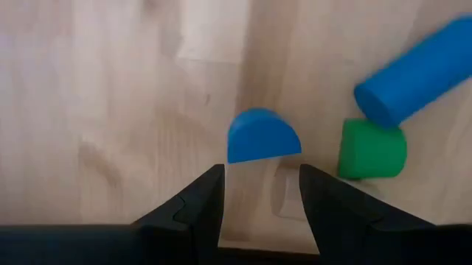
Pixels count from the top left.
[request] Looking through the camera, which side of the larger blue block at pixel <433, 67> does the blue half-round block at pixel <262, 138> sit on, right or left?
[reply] left
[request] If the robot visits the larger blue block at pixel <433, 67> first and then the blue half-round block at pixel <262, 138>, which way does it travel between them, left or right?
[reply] left
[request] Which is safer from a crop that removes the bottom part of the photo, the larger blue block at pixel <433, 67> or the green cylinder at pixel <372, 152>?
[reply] the larger blue block
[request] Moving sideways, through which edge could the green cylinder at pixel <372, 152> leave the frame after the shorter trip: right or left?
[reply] right
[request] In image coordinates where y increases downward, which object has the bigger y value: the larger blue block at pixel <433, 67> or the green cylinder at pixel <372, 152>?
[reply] the green cylinder
